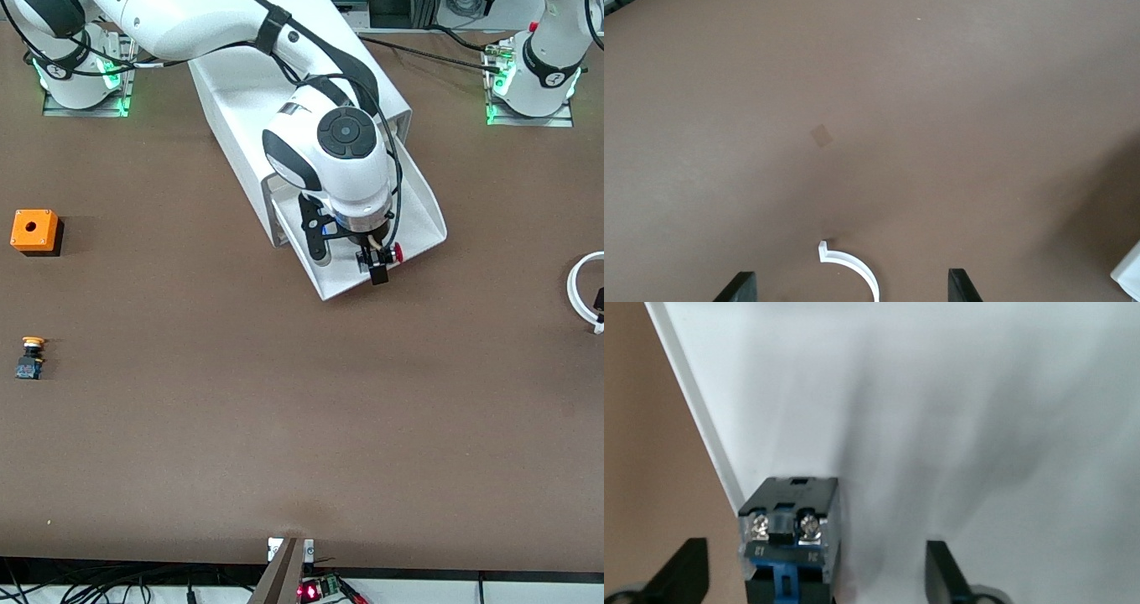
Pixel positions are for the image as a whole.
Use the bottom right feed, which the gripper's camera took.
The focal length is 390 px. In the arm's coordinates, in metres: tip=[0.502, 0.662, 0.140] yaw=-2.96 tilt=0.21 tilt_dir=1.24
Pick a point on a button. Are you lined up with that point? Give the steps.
Button: at (792, 554)
Going straight down, the gripper lands at: (820, 551)
Offset right in the picture: about -0.005 m
Offset up in the picture: about 0.020 m
Picture right, in the arm's axes = (cos(yaw), sin(yaw)) = (cos(-2.96), sin(-2.96)) = (-0.984, -0.181)
Picture up, in the arm's axes = (-sin(yaw), cos(yaw)) = (0.181, -0.984)
Move = offset right * picture right + offset up * picture up = -0.005 * (-0.984, -0.181) + 0.020 * (0.181, -0.984) = (0.009, -0.019) m
New position = tip + move = (0.502, 0.662) + (0.009, -0.019) = (0.511, 0.643) m
Distance to move = sqrt(0.009^2 + (-0.019)^2) = 0.021 m
Lined up (within 0.02 m)? 0.021 >= 0.02, so no
